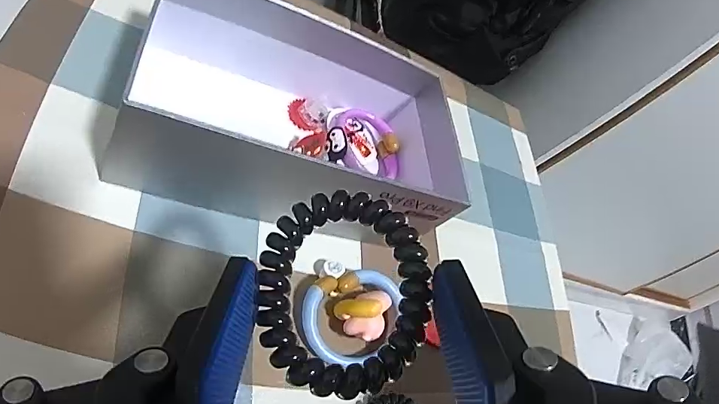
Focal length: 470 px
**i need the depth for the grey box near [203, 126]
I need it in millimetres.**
I'd estimate 170 mm.

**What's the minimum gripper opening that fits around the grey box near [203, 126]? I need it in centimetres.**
I'd put it at 11.5 cm.

